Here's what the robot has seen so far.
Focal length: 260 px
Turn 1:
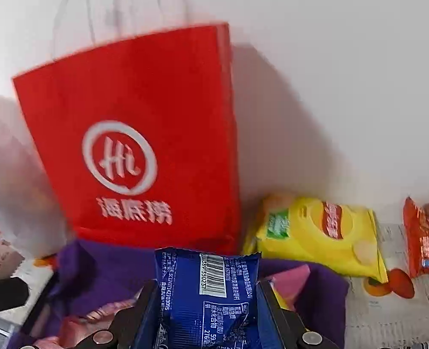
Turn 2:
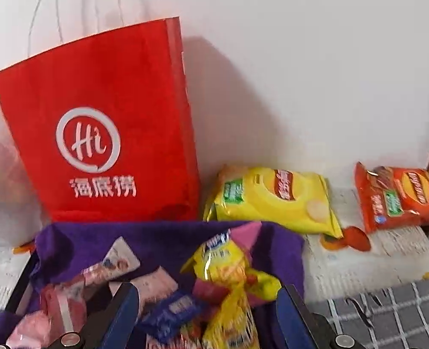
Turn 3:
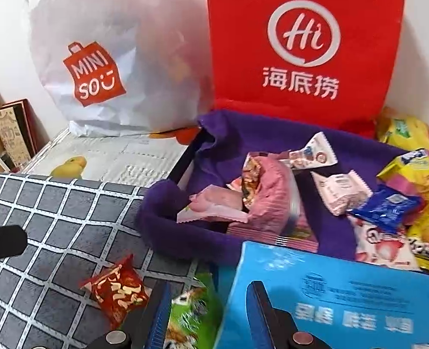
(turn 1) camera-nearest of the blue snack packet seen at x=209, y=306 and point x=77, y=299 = blue snack packet seen at x=209, y=306
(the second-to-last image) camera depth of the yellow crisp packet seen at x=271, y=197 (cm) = 34.8
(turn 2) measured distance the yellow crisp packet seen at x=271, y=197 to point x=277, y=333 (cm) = 18.2
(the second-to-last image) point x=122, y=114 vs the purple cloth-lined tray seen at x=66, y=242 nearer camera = point x=122, y=114
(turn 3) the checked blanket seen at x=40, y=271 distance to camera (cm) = 20.2
